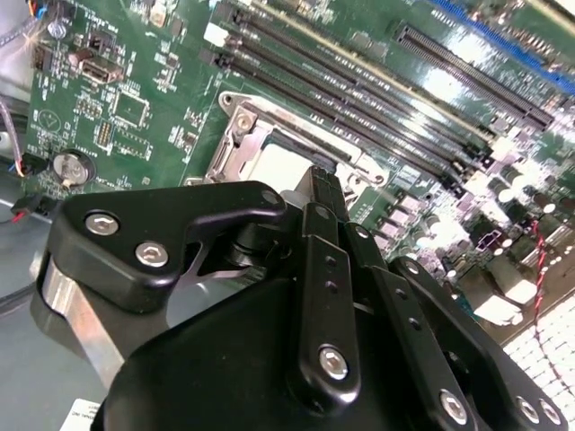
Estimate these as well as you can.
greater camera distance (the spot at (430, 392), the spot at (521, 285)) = spot at (521, 285)
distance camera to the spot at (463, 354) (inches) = 3.8
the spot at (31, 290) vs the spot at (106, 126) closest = spot at (31, 290)
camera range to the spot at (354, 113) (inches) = 7.1
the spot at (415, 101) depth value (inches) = 7.0
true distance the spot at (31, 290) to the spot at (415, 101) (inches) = 8.1
